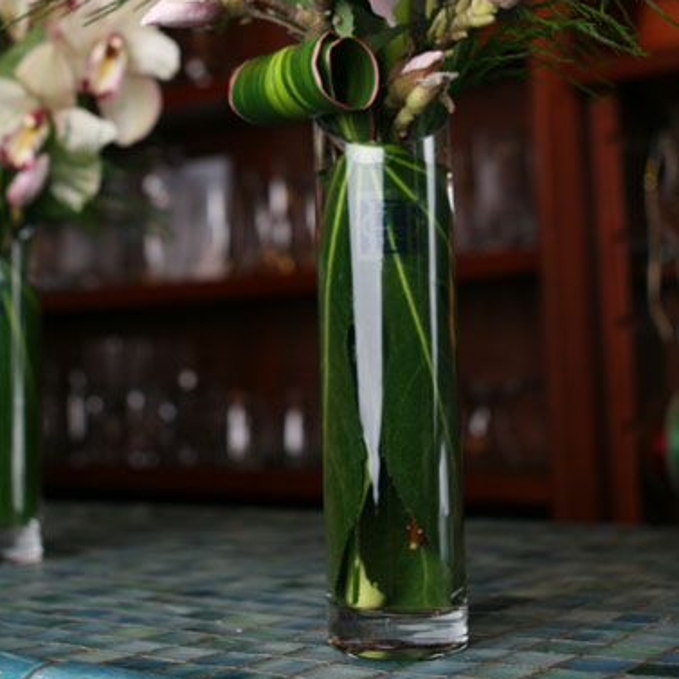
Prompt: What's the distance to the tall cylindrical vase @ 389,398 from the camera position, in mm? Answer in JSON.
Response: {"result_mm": 1018}

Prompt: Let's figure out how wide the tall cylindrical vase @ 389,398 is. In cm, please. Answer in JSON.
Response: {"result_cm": 6.7}

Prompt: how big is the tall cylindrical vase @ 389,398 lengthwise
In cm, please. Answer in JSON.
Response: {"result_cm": 25.7}

